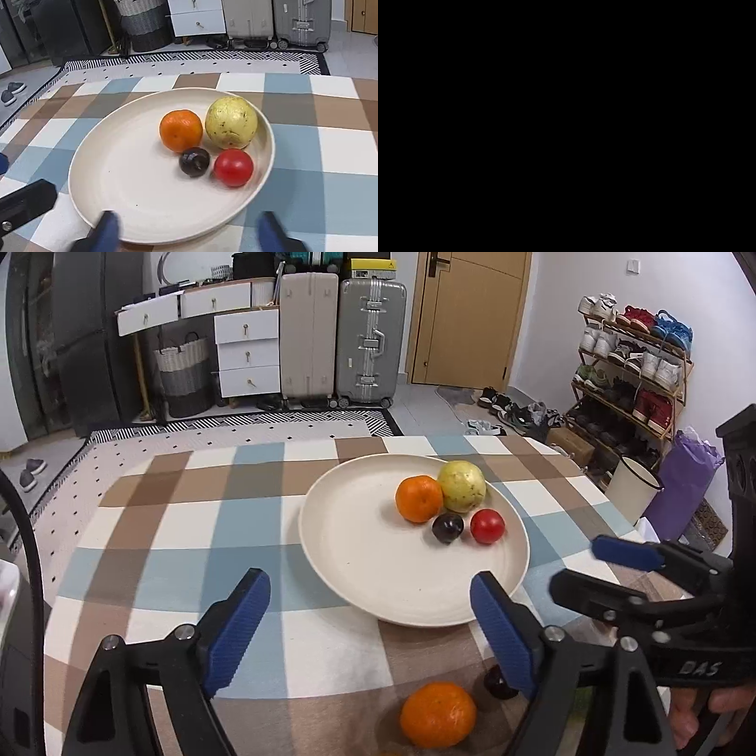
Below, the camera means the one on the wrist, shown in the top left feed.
range to the red tomato at 233,167: 8.9 inches
viewer distance to the cream plate at 126,194: 10.3 inches
camera range to the dark plum at 194,161: 9.6 inches
the red tomato at 233,167 breadth: 1.4 inches
